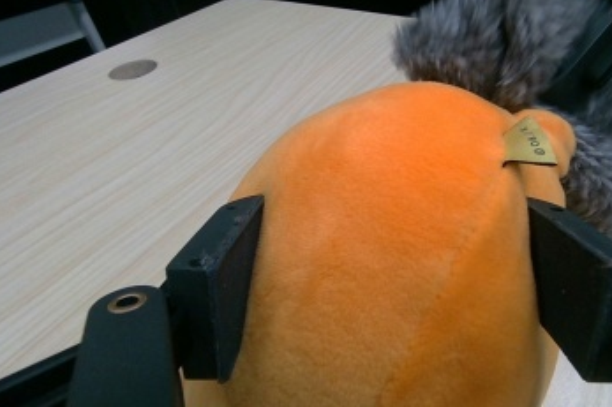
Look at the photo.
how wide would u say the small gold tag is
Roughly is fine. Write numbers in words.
Ten millimetres.

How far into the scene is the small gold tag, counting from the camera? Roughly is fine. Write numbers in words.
Eighty-eight millimetres.

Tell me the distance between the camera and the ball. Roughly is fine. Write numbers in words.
Seventy-eight millimetres.

